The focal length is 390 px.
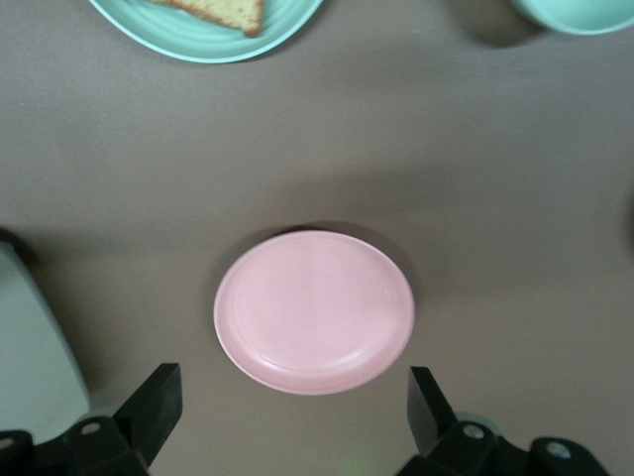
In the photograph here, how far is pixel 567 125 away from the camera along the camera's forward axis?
339mm

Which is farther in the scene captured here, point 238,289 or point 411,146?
point 238,289

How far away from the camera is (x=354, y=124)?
0.329 metres

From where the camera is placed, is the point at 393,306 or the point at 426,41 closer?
the point at 426,41

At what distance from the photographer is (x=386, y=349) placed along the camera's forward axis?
0.412m

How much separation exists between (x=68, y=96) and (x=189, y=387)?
320 millimetres

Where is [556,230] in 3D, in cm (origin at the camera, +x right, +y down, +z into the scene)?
(23.7, -1.2, 38.3)

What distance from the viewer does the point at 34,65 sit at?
0.972 ft

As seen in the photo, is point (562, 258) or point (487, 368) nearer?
point (562, 258)

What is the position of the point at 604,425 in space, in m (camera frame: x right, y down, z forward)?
(0.380, 0.245, 0.509)

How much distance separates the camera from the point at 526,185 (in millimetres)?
361

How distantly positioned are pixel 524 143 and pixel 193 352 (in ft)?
1.294

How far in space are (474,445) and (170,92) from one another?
318 millimetres

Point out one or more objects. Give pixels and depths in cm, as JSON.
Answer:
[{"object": "pink plate", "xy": [314, 310], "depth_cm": 40.2}]

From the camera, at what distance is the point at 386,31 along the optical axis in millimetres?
300

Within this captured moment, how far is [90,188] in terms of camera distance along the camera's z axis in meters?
0.339

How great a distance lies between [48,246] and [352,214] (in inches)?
11.36

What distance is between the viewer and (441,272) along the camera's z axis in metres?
0.396
